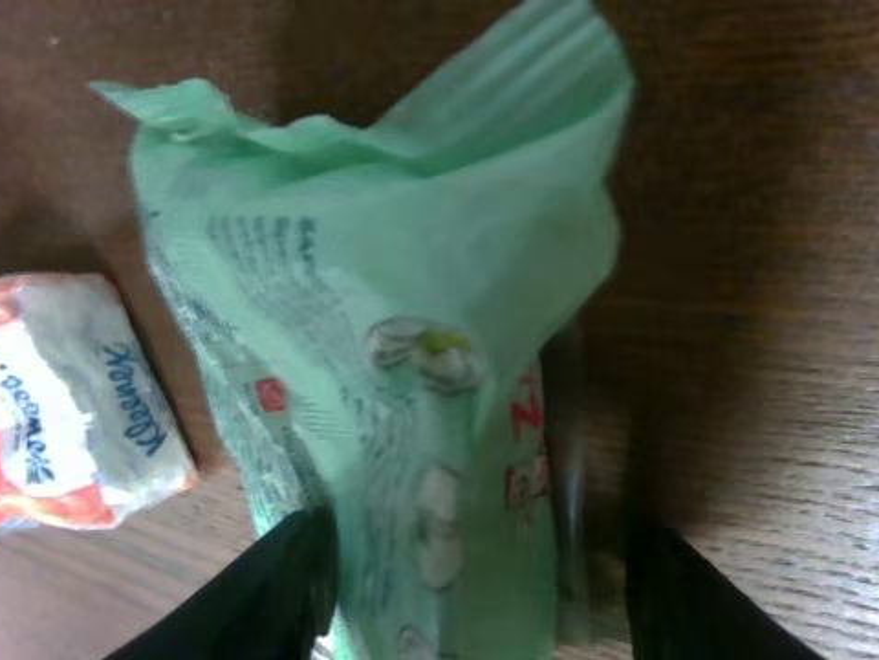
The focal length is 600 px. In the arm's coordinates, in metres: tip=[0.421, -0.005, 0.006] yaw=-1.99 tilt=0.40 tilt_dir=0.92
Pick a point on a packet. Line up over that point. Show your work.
Packet: at (28, 409)
Going straight down, the gripper lands at: (497, 494)
Offset right in the image ≈ -0.093 m
Offset up in the image ≈ 0.008 m
Image right, in the arm's axes = (cos(yaw), sin(yaw)) = (cos(-1.99), sin(-1.99)) = (-0.407, -0.913)
Image up, in the arm's axes = (-sin(yaw), cos(yaw)) = (0.913, -0.407)
Move = offset right × image right + offset up × image up = -0.093 × (-0.407, -0.913) + 0.008 × (0.913, -0.407) = (0.045, 0.082) m
Goal = tip + move = (0.421, -0.005) + (0.045, 0.082) = (0.466, 0.077) m
Distance to move = √(0.045² + 0.082²) = 0.094 m
Already lined up (within 0.02 m)? 0.094 ≥ 0.02, so no
